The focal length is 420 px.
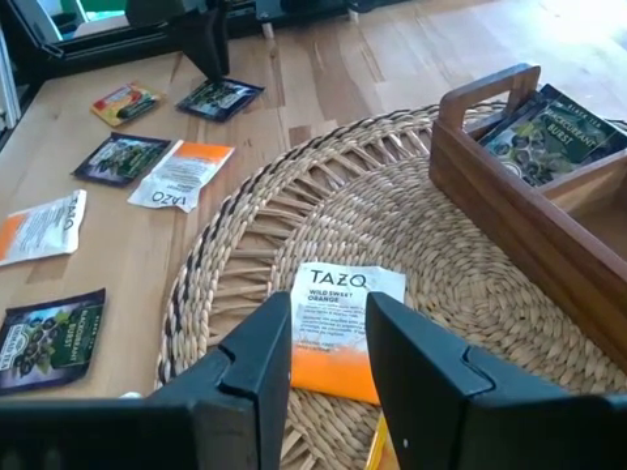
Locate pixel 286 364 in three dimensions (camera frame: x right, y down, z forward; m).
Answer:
(-0.006, 0.027, 0.088)

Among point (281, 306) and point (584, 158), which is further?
point (584, 158)

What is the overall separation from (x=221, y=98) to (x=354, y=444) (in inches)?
14.01

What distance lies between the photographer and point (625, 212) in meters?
0.254

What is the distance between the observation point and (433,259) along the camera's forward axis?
26.2cm

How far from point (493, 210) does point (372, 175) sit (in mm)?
96

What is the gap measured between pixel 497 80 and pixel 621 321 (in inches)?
6.04

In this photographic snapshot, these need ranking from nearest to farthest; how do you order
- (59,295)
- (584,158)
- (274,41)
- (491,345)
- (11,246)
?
(491,345)
(584,158)
(59,295)
(11,246)
(274,41)

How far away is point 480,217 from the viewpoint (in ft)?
0.875

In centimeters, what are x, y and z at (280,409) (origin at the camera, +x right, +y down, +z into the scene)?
(-0.7, 3.4, 8.2)

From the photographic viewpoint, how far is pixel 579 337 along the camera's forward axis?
0.219 m

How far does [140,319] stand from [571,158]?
0.279 m

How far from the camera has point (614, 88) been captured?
1.159 ft

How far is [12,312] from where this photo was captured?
0.945 feet

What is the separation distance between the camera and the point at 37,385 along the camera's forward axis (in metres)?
0.248

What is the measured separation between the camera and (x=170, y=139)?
0.407 metres

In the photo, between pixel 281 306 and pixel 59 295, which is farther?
pixel 59 295
